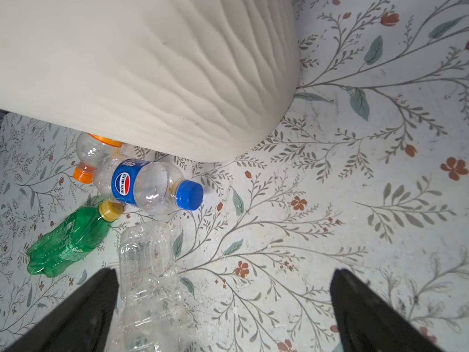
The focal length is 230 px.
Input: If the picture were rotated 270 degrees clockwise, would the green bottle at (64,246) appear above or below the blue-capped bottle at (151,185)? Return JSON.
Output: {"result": "below"}
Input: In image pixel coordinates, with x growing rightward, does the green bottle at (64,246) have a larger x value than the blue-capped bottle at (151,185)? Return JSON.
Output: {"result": "no"}
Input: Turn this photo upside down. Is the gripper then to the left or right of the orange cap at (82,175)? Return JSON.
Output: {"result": "left"}
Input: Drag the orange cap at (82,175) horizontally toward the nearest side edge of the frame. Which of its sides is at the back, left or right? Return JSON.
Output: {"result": "right"}
